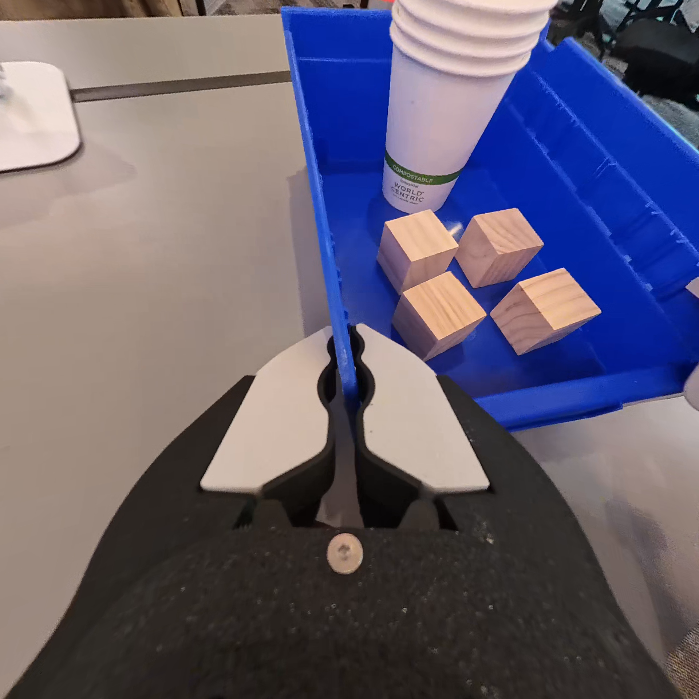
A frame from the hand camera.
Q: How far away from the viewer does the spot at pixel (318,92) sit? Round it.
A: 24 cm.
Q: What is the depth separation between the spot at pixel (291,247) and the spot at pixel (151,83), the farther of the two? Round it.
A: 7 cm.
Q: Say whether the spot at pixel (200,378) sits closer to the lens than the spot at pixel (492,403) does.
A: No.
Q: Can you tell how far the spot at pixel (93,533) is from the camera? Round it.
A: 15 cm.
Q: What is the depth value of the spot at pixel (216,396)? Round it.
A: 18 cm.
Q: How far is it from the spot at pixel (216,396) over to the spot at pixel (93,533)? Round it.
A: 9 cm.
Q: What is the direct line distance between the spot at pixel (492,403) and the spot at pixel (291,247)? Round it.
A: 19 cm.
